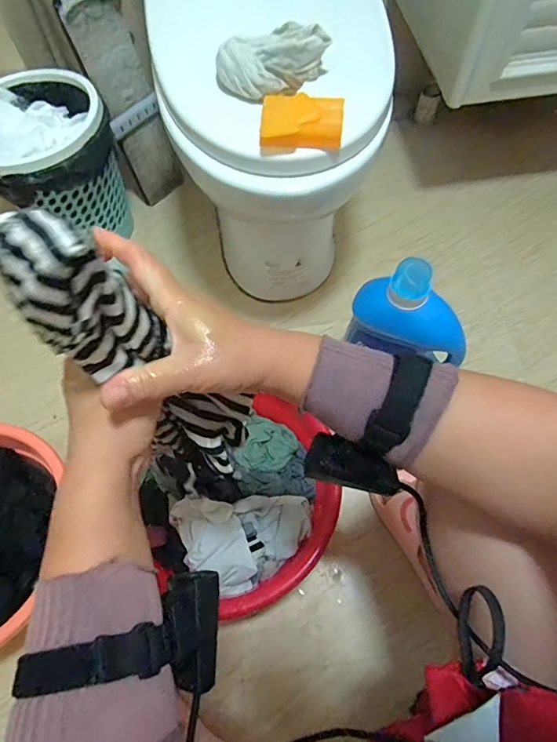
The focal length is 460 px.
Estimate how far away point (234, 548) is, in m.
0.652
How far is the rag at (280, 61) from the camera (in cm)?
60.0
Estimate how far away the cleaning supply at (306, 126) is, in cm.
56.0
